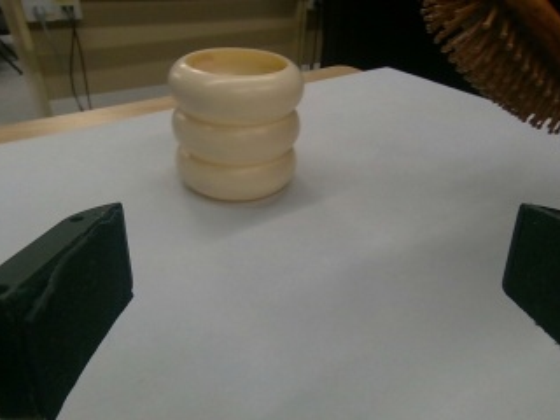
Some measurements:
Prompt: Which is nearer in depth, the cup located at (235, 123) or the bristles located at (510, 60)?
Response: the bristles

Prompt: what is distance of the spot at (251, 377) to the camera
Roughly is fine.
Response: 189 millimeters

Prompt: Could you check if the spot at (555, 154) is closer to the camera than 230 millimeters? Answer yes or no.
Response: no

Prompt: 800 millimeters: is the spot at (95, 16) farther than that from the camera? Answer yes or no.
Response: yes

